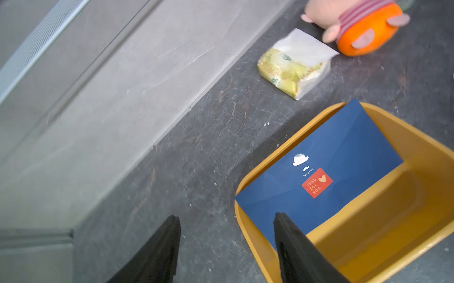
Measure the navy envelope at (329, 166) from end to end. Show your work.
True size ~ 20.7 cm
Opposite edges: (255, 224), (379, 129)
Size in pixels = sqrt((379 - 255)**2 + (224 - 129)**2) = 156 px
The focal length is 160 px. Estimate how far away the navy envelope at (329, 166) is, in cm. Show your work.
Depth = focal length * true size / size in pixels = 160 * 20.7 / 156 = 21.2 cm
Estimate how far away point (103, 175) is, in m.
0.473
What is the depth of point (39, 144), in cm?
35.5
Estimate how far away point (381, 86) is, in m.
0.274
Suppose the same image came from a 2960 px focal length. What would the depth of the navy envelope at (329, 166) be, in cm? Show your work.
Depth = focal length * true size / size in pixels = 2960 * 20.7 / 156 = 392.8 cm
